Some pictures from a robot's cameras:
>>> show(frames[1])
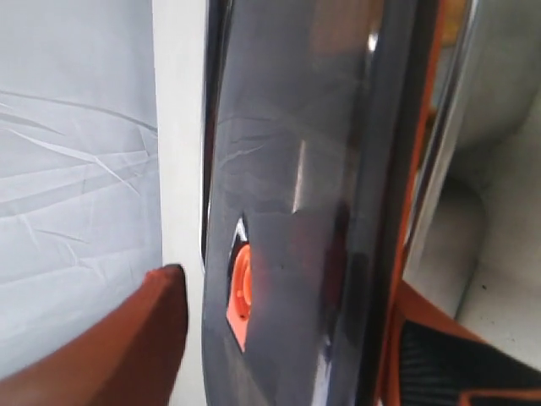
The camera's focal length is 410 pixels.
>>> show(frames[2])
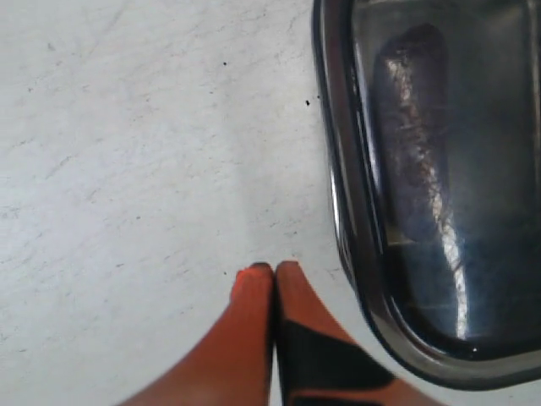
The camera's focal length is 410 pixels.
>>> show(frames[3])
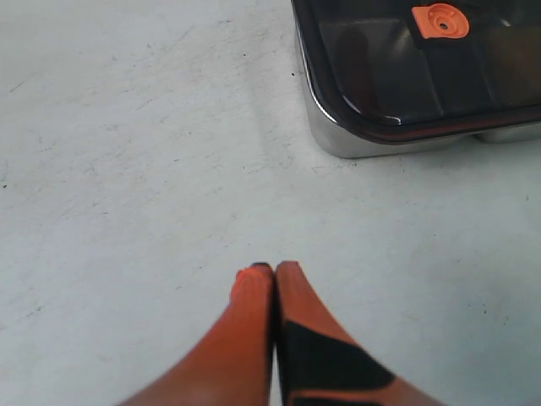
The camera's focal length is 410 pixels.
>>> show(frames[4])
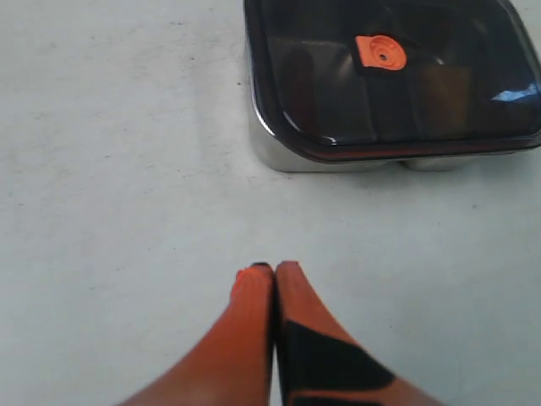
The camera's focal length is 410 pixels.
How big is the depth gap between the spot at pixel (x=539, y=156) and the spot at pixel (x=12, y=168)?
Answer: About 11.9 cm
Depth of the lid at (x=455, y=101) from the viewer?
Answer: About 29.7 cm
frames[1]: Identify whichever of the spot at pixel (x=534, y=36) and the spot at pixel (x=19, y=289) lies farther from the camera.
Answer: The spot at pixel (x=19, y=289)
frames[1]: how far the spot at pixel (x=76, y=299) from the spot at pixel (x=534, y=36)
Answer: About 67.7 cm
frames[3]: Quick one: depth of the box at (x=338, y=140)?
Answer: About 27.0 cm
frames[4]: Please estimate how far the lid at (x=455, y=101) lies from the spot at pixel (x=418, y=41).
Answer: About 5.9 cm
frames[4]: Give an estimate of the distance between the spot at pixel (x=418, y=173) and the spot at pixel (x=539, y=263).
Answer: About 12.3 cm
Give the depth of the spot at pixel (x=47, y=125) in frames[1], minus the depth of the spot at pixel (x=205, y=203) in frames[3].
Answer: 25.6 cm
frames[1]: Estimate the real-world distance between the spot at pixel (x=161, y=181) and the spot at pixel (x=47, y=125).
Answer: About 16.0 cm
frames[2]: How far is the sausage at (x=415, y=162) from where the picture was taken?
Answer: About 19.4 cm
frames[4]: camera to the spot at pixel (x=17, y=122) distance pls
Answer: About 28.3 cm
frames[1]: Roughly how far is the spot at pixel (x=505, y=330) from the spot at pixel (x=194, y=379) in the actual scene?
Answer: About 47.7 cm
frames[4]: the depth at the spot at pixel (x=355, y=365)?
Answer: About 6.9 cm
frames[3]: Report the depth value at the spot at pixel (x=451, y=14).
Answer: About 27.3 cm
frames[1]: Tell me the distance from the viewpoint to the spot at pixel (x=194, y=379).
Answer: About 55.1 cm
